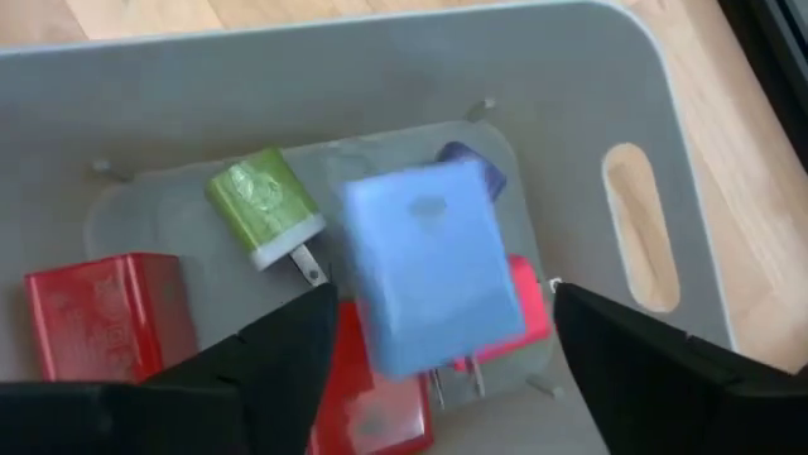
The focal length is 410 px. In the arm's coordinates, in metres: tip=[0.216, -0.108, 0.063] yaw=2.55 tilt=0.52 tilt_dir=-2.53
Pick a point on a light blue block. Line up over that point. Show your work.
Light blue block: at (397, 207)
Where the gripper would land: (395, 291)
Offset right in the image ≈ -0.012 m
Offset up in the image ≈ 0.025 m
Image right, in the arm's axes = (cos(yaw), sin(yaw)) = (cos(2.55), sin(2.55)) = (-0.830, 0.558)
Image up, in the arm's axes = (-sin(yaw), cos(yaw)) = (-0.558, -0.830)
Move = offset right · image right + offset up · image up = -0.012 · (-0.830, 0.558) + 0.025 · (-0.558, -0.830) = (-0.004, -0.027) m
New position = tip + move = (0.216, -0.108) + (-0.004, -0.027) = (0.212, -0.135) m
Distance to move = √((-0.004)² + (-0.027)²) = 0.027 m
Lined up to begin with (within 0.02 m)? 0.027 ≥ 0.02, so no
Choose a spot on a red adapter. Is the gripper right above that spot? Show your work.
Red adapter: at (114, 326)
Where the gripper would land: (395, 291)
Offset right in the image ≈ -0.090 m
Offset up in the image ≈ -0.009 m
Image right, in the arm's axes = (cos(yaw), sin(yaw)) = (cos(2.55), sin(2.55)) = (-0.830, 0.558)
Image up, in the arm's axes = (-sin(yaw), cos(yaw)) = (-0.558, -0.830)
Move = offset right · image right + offset up · image up = -0.090 · (-0.830, 0.558) + (-0.009) · (-0.558, -0.830) = (0.080, -0.043) m
New position = tip + move = (0.216, -0.108) + (0.080, -0.043) = (0.296, -0.151) m
Distance to move = √(0.080² + (-0.043)²) = 0.091 m
Lined up (within 0.02 m)? 0.091 ≥ 0.02, so no
